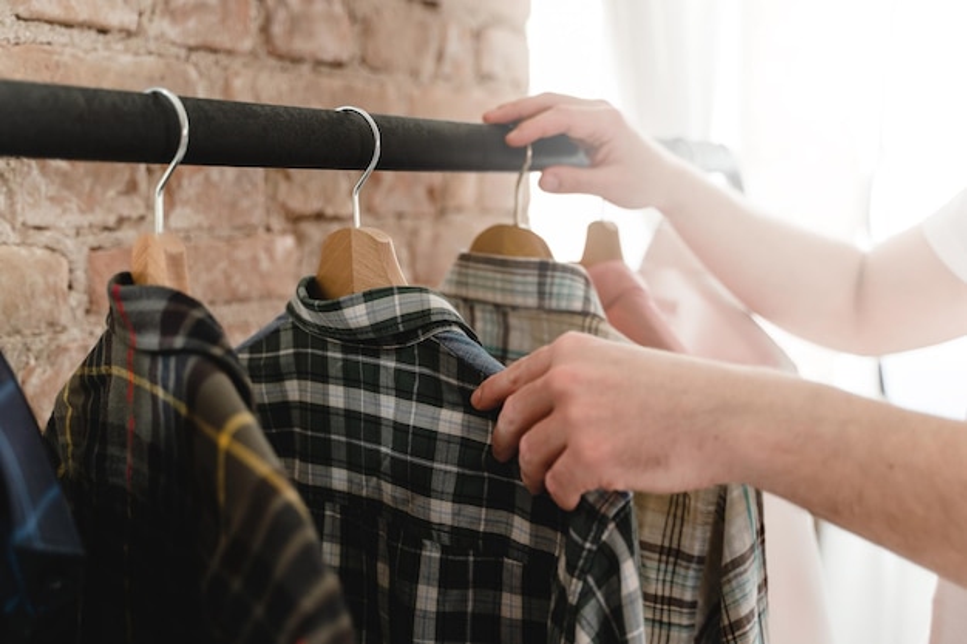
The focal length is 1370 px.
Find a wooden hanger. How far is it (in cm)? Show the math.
Location: (161, 244)
Edge pixels: (158, 284), (175, 94)
Apparent size = √((175 - 158)² + (284 - 94)²) = 191 px
Real size ≈ 11.0 cm
Distance from the camera = focal length · real size / apparent size = 1370 · 11.0 / 191 = 78.9 cm
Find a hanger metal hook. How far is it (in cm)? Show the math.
Location: (176, 155)
Edge pixels: (159, 233), (176, 94)
Apparent size = √((176 - 159)² + (233 - 94)²) = 140 px
Real size ≈ 7.9 cm
Distance from the camera = focal length · real size / apparent size = 1370 · 7.9 / 140 = 77.3 cm
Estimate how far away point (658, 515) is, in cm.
89.2
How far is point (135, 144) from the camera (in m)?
0.760
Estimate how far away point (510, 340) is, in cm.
107.9
